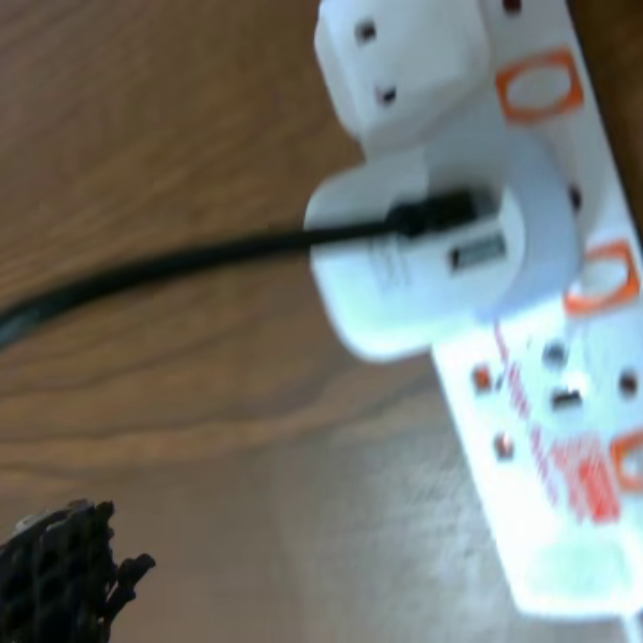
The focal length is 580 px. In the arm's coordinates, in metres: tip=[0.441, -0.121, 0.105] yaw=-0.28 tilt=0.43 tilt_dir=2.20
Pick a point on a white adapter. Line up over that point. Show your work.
White adapter: pixel (418, 250)
Spot straight below the gripper: (476, 387)
Gap right in the image ≈ -0.008 m
Gap up in the image ≈ 0.043 m
Image right, in the arm's axes = (cos(yaw), sin(yaw)) = (cos(-0.28), sin(-0.28)) = (0.961, -0.276)
Image up, in the arm's axes = (-sin(yaw), cos(yaw)) = (0.276, 0.961)
Move = gap right · image right + gap up · image up = -0.008 · (0.961, -0.276) + 0.043 · (0.276, 0.961) = (0.004, 0.044) m
New position = tip + move = (0.441, -0.121) + (0.004, 0.044) = (0.445, -0.077) m
Distance to move = √(0.004² + 0.044²) = 0.044 m
Already lined up (within 0.02 m)? 0.044 ≥ 0.02, so no
